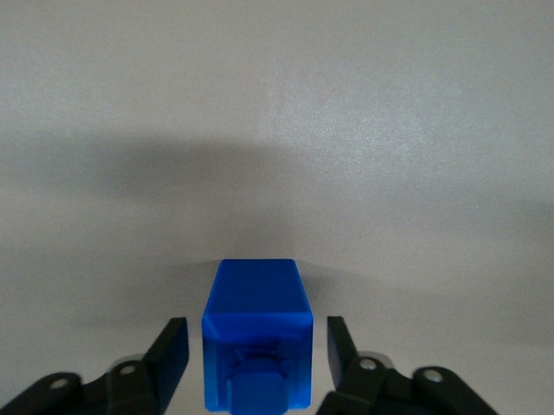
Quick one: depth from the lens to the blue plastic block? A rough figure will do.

Roughly 0.13 m.

